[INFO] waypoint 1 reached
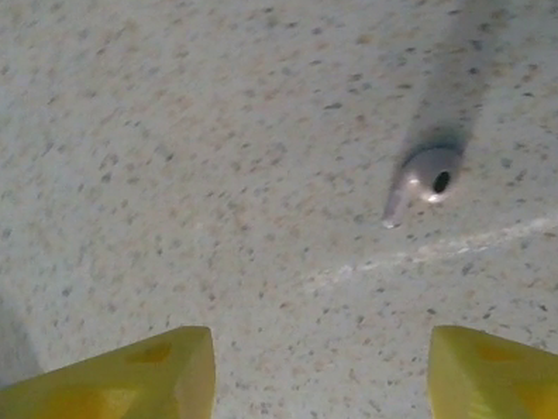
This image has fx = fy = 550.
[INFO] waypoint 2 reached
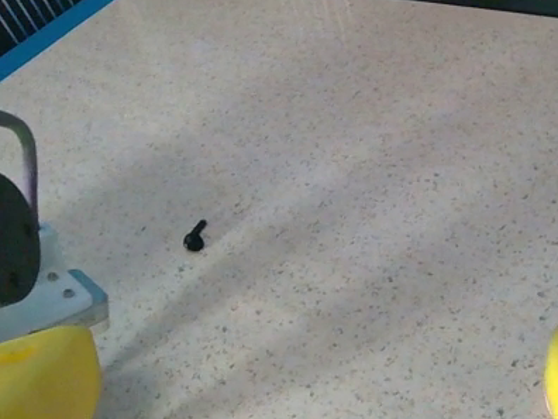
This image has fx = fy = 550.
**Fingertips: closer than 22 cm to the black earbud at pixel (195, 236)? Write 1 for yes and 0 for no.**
0

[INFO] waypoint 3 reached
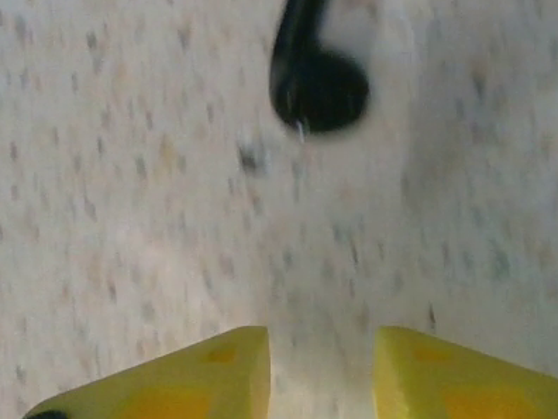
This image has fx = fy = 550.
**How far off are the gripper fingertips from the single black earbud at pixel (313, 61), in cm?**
around 4.9 cm

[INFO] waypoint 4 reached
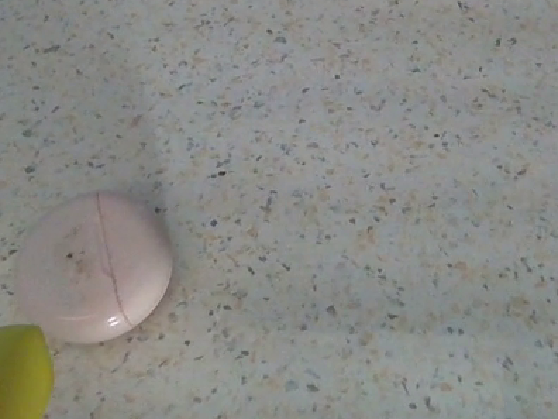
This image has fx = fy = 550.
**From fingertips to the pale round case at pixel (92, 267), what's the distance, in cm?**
around 10.2 cm

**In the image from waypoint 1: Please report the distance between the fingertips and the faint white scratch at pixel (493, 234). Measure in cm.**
around 8.9 cm

